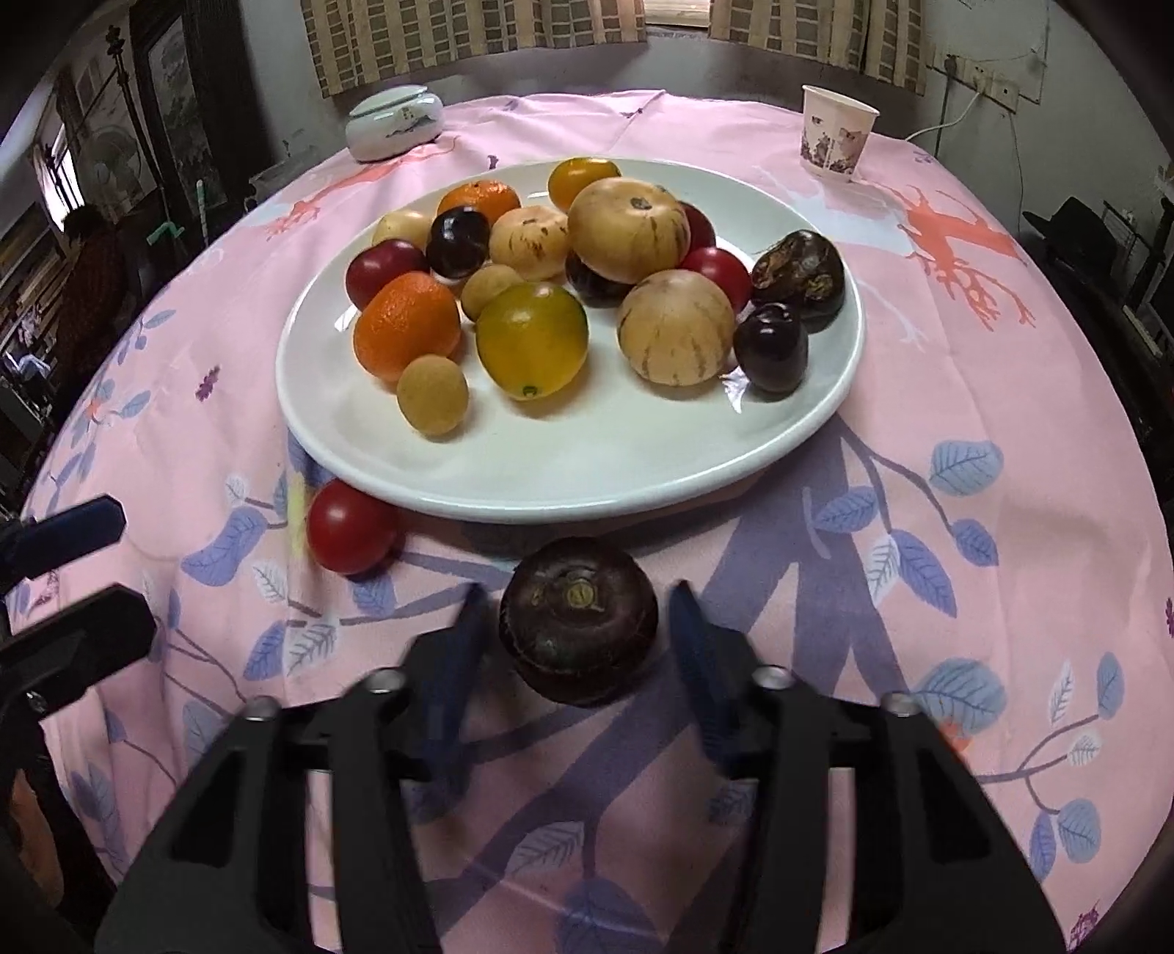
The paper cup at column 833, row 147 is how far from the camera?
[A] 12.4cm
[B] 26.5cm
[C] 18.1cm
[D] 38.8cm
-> [B] 26.5cm
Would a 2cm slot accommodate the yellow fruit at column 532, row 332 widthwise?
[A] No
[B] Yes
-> [A] No
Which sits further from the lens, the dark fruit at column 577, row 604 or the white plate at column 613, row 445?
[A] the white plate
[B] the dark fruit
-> [A] the white plate
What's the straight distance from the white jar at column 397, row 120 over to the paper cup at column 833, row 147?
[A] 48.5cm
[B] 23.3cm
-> [A] 48.5cm
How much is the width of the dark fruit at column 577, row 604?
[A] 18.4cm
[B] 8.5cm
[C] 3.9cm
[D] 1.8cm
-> [C] 3.9cm
